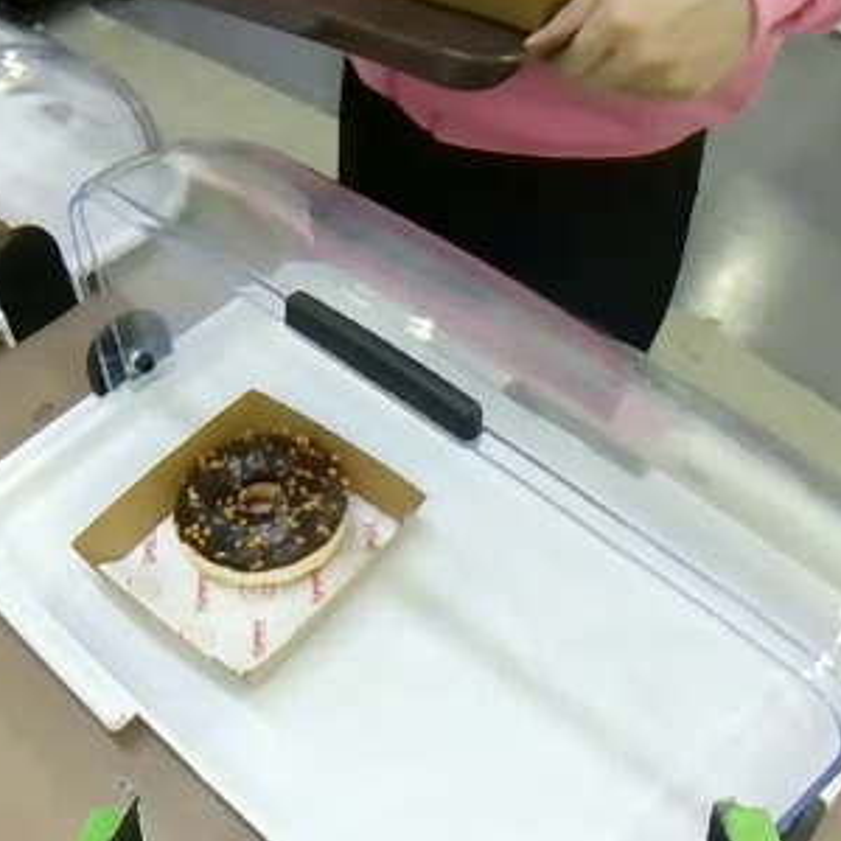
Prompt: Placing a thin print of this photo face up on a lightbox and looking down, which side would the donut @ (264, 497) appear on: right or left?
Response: Left.

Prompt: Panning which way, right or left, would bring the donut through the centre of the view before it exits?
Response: Left.

